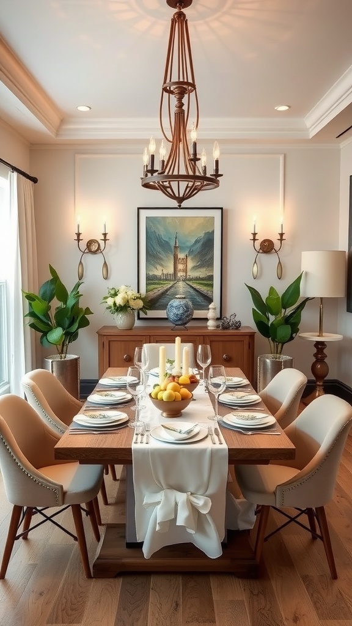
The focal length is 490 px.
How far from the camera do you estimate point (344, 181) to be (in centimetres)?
502

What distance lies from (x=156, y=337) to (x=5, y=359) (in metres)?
1.44

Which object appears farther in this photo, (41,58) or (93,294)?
(93,294)

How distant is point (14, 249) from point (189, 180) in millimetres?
2648

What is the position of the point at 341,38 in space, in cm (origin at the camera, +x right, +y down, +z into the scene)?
(103, -171, 303)

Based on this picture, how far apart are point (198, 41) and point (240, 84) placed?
80 cm

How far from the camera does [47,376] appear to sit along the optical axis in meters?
3.00

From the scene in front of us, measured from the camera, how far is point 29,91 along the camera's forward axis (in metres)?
3.78

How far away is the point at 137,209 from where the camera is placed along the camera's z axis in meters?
5.14

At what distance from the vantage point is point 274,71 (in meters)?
3.57

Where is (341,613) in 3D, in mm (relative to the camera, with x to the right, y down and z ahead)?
(692, 1253, 2035)

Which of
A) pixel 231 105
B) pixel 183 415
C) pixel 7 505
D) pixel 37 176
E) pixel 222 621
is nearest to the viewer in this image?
pixel 222 621

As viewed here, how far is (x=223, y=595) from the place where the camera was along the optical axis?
215cm

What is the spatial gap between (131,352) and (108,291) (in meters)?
0.76

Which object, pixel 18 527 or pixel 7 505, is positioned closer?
pixel 18 527

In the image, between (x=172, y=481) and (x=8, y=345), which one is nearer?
(x=172, y=481)

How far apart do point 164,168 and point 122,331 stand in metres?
2.48

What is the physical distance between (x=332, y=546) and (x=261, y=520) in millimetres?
547

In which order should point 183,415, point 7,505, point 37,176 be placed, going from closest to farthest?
1. point 183,415
2. point 7,505
3. point 37,176

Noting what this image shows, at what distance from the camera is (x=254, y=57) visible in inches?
131

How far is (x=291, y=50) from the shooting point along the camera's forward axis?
3.21 metres

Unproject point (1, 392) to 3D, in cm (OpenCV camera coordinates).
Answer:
(-156, 71, 437)

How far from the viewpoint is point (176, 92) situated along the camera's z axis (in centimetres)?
244
